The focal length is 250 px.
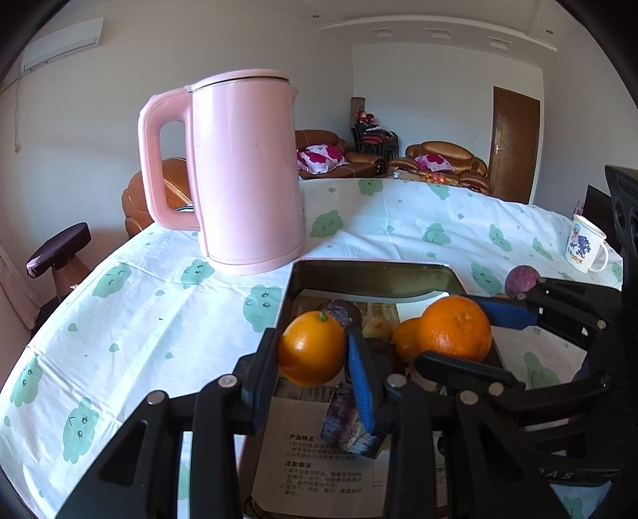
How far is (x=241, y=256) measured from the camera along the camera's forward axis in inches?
10.75

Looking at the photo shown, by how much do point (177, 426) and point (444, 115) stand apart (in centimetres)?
454.5

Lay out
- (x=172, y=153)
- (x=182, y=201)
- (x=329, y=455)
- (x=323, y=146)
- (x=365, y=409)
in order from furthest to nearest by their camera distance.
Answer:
(x=323, y=146)
(x=172, y=153)
(x=182, y=201)
(x=329, y=455)
(x=365, y=409)

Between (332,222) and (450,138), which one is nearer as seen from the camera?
(332,222)

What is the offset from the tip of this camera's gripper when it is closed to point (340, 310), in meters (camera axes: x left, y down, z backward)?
(-0.022, -0.006, -0.054)

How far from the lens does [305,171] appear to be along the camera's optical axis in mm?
2274

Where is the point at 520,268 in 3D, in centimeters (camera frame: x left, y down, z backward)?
(-23.6, -0.6, -20.2)

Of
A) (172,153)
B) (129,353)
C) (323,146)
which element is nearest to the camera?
(129,353)

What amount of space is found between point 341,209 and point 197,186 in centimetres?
22.3

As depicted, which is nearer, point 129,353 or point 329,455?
point 329,455

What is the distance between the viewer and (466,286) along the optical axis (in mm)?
247

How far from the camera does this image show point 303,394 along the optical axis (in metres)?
0.153

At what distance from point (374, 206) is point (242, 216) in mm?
221

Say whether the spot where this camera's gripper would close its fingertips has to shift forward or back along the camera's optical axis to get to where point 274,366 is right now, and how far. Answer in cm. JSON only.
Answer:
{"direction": "back", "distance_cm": 3.1}

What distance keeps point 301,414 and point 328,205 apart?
1.035 feet

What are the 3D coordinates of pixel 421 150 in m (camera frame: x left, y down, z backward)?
(-1.721, -1.934, -3.226)

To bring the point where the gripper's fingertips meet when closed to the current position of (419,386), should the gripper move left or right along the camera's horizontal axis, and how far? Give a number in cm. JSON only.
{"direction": "right", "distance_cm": 3.7}

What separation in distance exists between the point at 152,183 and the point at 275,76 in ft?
0.559

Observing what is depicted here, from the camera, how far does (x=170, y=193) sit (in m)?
0.999

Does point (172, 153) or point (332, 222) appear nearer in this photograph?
point (332, 222)

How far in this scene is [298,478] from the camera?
10.3cm

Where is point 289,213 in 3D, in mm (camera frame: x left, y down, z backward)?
(27, -71, -283)

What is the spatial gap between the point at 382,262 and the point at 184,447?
214mm

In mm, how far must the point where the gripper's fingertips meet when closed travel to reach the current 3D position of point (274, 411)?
63

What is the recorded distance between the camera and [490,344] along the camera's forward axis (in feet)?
0.343

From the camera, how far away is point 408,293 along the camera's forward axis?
226 mm

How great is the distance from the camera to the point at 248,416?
0.066 meters
